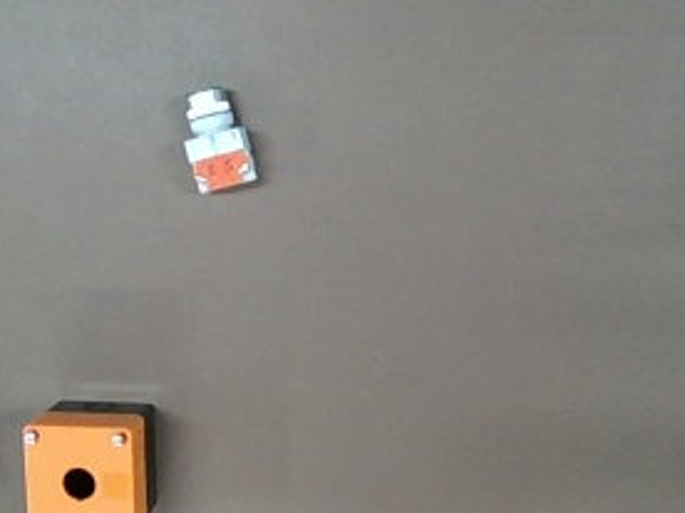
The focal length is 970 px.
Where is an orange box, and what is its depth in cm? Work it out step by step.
Position in the image: (88, 449)
Edge pixels: (26, 472), (155, 472)
Apparent size = 155 - 26 = 129 px
Actual size ≈ 8.3 cm
Depth = focal length × actual size / apparent size = 970 × 8.3 / 129 = 62.4 cm
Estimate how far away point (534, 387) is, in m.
0.655
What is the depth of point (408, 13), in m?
0.610
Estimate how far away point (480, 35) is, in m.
0.610
